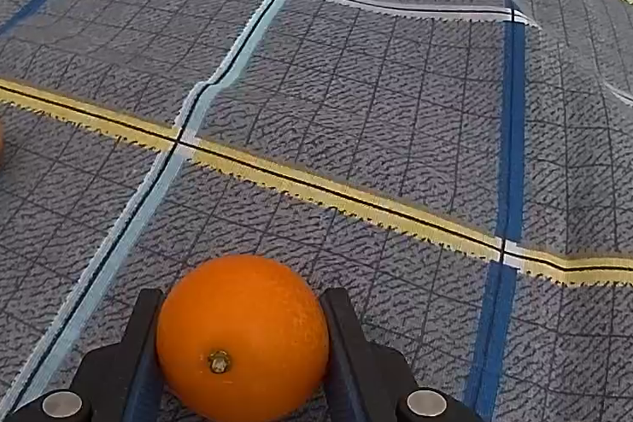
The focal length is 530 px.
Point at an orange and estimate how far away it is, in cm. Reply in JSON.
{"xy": [238, 326], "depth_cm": 9.2}
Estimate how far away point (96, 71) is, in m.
0.191
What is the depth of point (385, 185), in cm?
15.5
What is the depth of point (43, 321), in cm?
12.8
